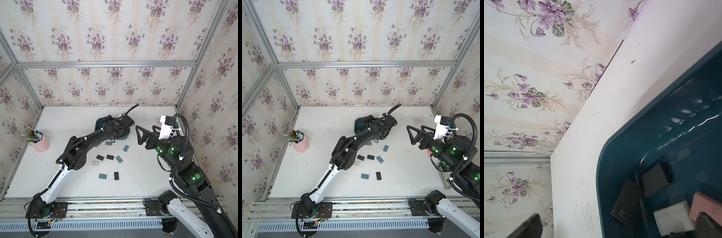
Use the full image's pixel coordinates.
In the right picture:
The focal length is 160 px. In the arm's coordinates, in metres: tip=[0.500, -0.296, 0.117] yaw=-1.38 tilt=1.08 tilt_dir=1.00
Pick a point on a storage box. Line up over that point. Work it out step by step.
Storage box: at (712, 93)
Where the gripper would land: (696, 201)
Error right in the picture ≈ 0.029 m
Error up in the picture ≈ 0.087 m
Picture right, in the arm's axes = (cos(yaw), sin(yaw)) = (cos(-1.38), sin(-1.38)) = (0.190, -0.982)
Picture up, in the arm's axes = (-sin(yaw), cos(yaw)) = (0.982, 0.190)
Move = error right * picture right + error up * picture up = 0.029 * (0.190, -0.982) + 0.087 * (0.982, 0.190) = (0.091, -0.012) m
Target = tip + move = (0.500, -0.296) + (0.091, -0.012) = (0.591, -0.308) m
Length of the move = sqrt(0.091^2 + (-0.012)^2) = 0.092 m
Lined up to begin with (within 0.02 m)? 0.092 >= 0.02, so no
